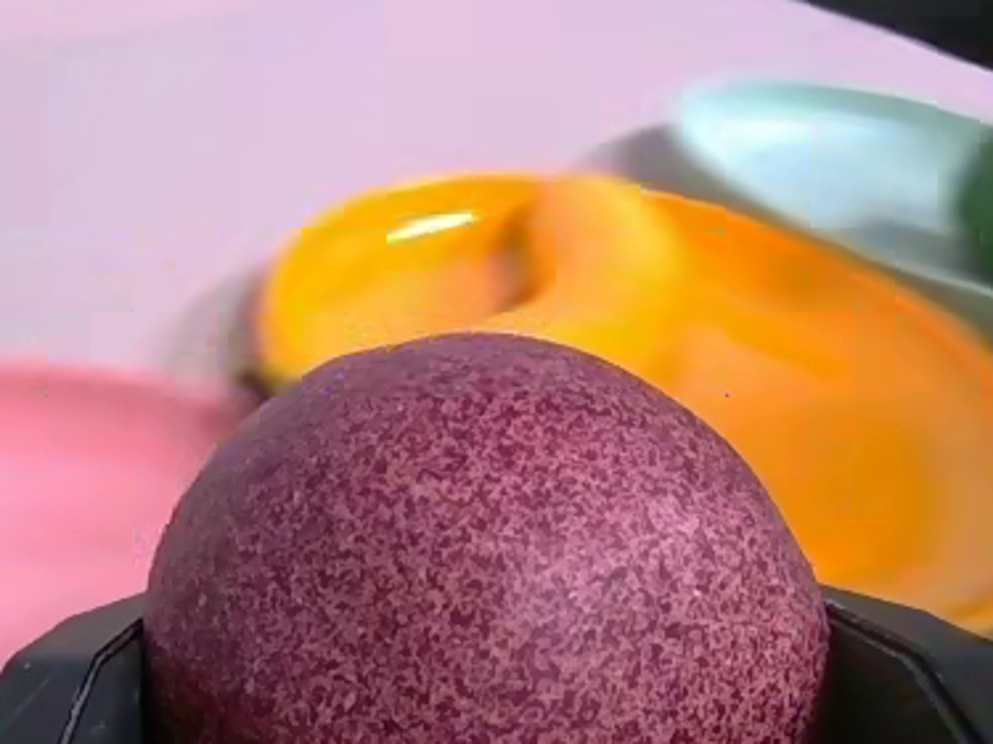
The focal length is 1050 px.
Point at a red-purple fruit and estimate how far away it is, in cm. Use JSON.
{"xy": [488, 623], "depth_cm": 7.6}
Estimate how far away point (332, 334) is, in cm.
26.5
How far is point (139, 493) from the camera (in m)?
0.208
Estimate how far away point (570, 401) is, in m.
0.086
